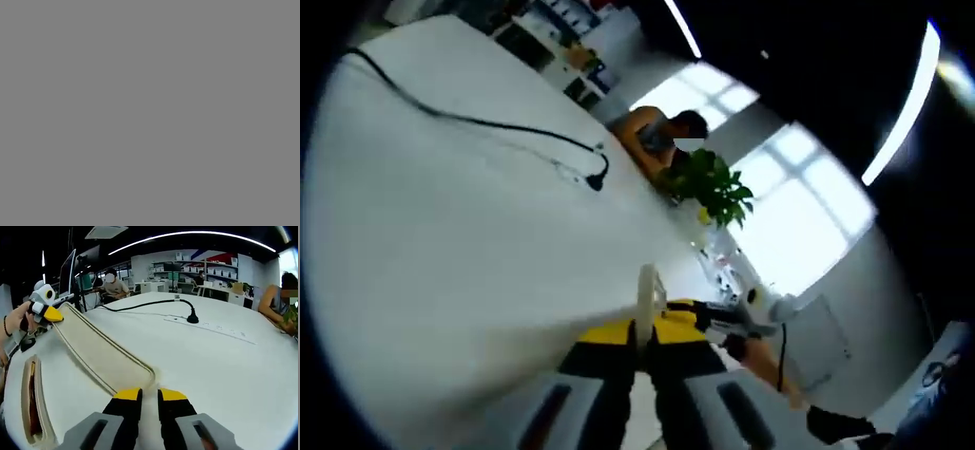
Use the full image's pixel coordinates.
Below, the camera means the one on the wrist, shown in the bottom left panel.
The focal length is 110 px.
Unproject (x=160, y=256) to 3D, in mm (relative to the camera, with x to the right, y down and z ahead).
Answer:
(534, -3777, 4026)

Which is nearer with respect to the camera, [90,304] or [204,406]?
[204,406]

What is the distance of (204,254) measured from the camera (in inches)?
120.39

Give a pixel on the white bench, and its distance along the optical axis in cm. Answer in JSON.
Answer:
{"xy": [229, 371], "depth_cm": 14.0}

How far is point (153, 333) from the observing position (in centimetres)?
26.5

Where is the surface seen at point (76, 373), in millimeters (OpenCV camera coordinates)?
(-129, 63, 156)

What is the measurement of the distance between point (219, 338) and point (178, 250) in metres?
5.181

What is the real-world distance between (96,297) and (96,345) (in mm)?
1772

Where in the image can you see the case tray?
[45,420]

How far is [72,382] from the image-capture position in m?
0.138

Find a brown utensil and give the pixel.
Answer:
(33, 404)

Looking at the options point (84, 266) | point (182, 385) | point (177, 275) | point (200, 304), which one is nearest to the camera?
point (182, 385)

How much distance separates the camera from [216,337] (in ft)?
0.762

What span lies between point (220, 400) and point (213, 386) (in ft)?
0.084

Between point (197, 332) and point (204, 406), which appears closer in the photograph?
point (204, 406)

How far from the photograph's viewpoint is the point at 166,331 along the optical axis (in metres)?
0.271

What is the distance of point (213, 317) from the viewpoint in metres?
0.350

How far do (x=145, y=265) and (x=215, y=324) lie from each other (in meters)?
5.592

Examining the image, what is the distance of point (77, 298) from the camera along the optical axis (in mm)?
548

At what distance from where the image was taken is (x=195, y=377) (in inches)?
5.63
